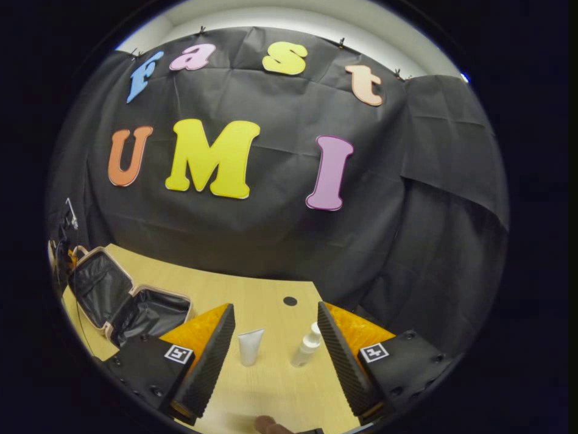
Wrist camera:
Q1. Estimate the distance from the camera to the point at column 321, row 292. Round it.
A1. 0.91 meters.

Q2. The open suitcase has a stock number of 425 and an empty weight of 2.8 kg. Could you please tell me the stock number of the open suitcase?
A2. The stock number of the open suitcase is 425.

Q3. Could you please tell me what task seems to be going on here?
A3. The gripper seems to be about to pick up small items from the table, perhaps to pack them into the open case.

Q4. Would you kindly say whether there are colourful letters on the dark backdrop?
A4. Yes, there are.

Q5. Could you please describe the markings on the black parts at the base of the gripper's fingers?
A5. Each one has a square black-and-white marker on it.

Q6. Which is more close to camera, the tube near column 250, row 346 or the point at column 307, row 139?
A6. The tube near column 250, row 346.

